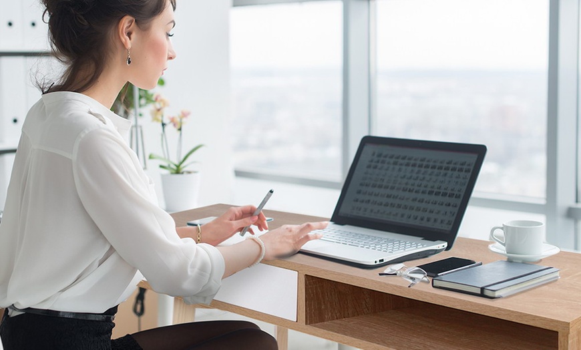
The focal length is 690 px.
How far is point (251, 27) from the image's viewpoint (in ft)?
14.0

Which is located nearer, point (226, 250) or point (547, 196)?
point (226, 250)

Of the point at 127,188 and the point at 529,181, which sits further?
the point at 529,181

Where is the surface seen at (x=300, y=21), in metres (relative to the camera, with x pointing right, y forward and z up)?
(0.06, 4.03, 0.89)

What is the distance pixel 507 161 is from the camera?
10.7 ft

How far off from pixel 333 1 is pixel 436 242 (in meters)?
2.58

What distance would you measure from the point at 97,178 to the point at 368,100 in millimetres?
2737

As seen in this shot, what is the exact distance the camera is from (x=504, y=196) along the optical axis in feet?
10.7

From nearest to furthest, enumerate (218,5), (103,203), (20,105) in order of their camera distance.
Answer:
1. (103,203)
2. (20,105)
3. (218,5)

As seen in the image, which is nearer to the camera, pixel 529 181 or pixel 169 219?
pixel 169 219

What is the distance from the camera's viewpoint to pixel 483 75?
3295mm

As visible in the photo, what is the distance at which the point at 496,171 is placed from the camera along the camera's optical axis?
3.29 m

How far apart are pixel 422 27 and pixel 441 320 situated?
90.5 inches

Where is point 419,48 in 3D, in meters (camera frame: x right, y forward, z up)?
(0.66, 3.54, 0.65)

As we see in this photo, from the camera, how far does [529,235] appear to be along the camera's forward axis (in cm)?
141

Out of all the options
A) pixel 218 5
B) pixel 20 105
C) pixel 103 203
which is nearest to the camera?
pixel 103 203

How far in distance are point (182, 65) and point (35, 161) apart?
7.87 ft

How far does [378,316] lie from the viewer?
1.53 meters

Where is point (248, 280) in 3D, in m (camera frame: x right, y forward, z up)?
(-0.09, 1.55, -0.24)

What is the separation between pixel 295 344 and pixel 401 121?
1.34 meters

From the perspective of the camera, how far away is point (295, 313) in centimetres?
147

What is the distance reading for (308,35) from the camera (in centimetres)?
401

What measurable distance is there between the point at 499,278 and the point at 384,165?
1.70ft
